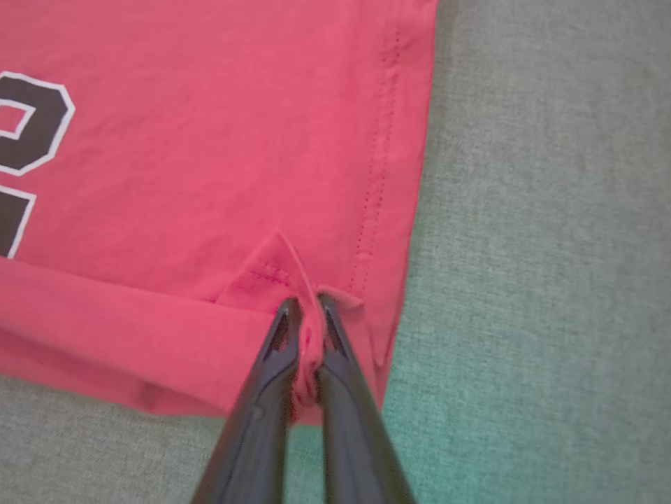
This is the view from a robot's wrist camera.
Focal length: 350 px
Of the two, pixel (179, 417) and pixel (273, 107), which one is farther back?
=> That would be pixel (273, 107).
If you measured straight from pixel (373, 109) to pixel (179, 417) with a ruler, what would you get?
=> roughly 13.4 centimeters
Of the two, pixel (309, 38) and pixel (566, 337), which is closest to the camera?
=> Pixel (566, 337) is closest.
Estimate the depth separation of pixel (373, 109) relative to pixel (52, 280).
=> That's about 2.8 centimeters.
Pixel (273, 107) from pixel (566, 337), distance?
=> It comes to 13.6 centimeters.
